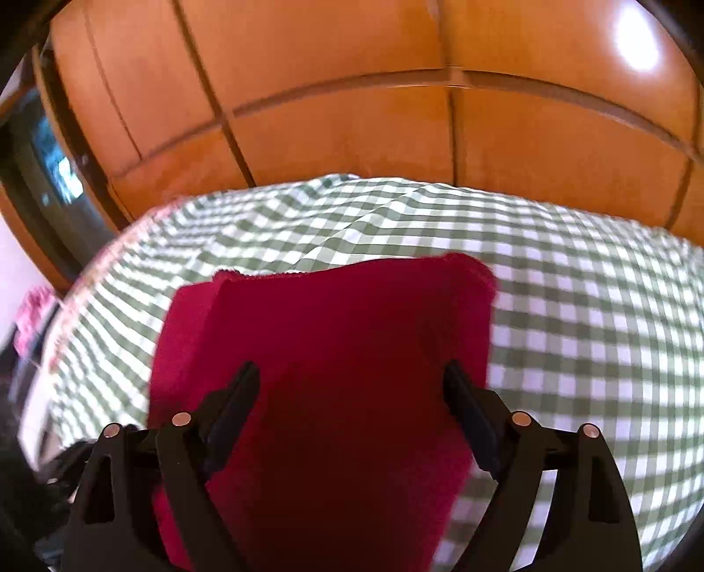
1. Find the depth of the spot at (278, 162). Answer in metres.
Seen from the camera, the spot at (278, 162) lies at a depth of 0.428m.
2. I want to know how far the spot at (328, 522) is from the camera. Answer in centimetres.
From the viewpoint of this photo, the spot at (328, 522) is 9.5cm away.
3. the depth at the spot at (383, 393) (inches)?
The camera sees the spot at (383, 393) at a depth of 4.8in.
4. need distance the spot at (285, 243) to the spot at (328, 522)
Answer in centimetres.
The segment joining the spot at (285, 243) and the spot at (328, 522) has a length of 24.9cm.
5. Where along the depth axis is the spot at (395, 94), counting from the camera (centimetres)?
In this image, the depth of the spot at (395, 94) is roughly 27.6cm.
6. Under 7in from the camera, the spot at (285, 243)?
no
